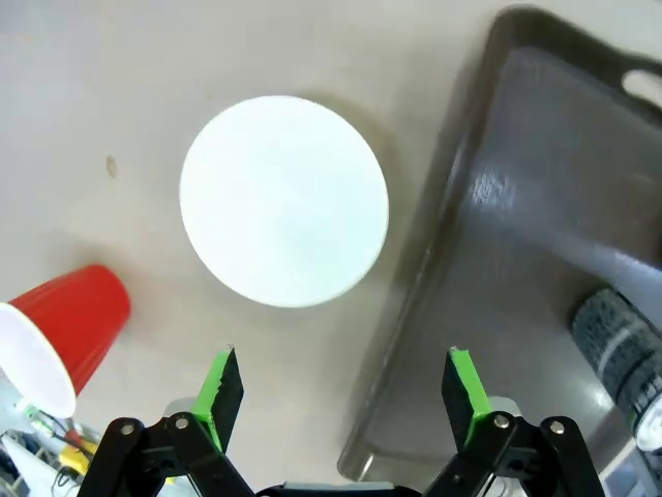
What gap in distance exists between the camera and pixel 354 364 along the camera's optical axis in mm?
283

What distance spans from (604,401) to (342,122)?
33.5 cm

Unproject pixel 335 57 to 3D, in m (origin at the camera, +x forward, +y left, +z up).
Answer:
(0.203, -0.002, 0.119)

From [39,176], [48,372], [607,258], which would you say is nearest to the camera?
[48,372]

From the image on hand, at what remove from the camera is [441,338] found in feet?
0.847

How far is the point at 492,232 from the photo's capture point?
22.6 cm

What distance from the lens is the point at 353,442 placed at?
28.8 cm

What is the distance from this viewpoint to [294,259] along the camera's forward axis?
0.654ft

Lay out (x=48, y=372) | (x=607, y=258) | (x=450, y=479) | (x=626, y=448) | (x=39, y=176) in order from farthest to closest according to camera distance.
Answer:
(x=626, y=448), (x=39, y=176), (x=607, y=258), (x=48, y=372), (x=450, y=479)

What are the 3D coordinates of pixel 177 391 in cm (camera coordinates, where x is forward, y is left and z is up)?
(32.5, 14.9, -13.1)

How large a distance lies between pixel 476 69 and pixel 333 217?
12.6 centimetres

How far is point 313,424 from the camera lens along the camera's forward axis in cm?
31.5

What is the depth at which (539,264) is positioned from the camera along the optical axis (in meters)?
0.229

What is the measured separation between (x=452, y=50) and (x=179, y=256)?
0.235m

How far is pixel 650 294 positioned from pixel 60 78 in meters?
0.509

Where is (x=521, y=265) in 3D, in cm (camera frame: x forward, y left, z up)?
(23.1, -12.8, -0.6)

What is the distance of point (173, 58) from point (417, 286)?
0.724ft

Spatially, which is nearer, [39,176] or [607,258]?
[607,258]

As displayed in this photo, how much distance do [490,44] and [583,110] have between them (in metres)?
0.079

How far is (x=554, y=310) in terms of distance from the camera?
240 mm

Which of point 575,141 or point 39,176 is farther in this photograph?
point 39,176

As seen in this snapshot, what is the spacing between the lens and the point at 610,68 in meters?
0.166
